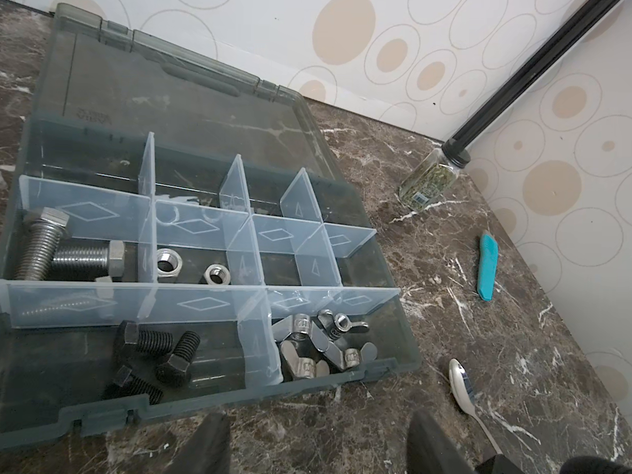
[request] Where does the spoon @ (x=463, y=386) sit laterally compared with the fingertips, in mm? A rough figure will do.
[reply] Right: 160mm.
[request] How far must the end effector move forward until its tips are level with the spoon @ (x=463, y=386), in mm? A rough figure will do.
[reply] Approx. 200mm.
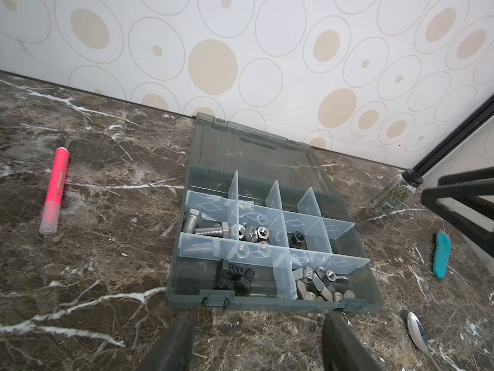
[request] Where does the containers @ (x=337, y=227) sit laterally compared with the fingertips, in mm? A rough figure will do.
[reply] Right: 148mm.
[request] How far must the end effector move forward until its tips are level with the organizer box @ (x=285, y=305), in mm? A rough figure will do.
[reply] Approx. 129mm.
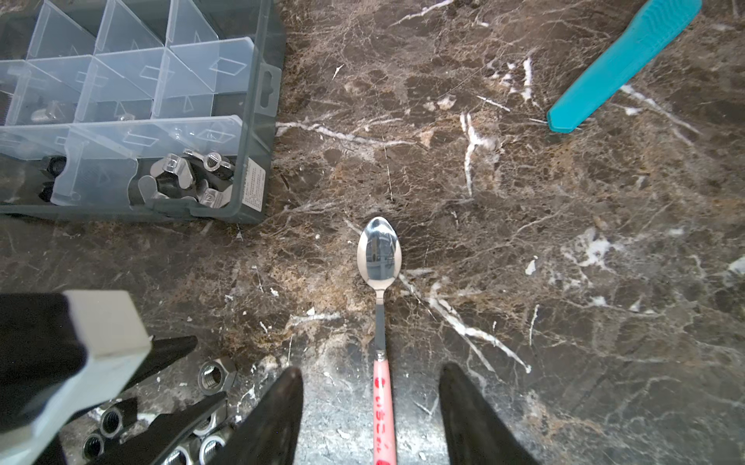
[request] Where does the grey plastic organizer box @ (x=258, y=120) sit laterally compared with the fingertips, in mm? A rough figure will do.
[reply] Left: 89mm.
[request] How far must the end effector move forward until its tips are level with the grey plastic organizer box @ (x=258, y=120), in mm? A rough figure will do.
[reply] Approx. 165mm.
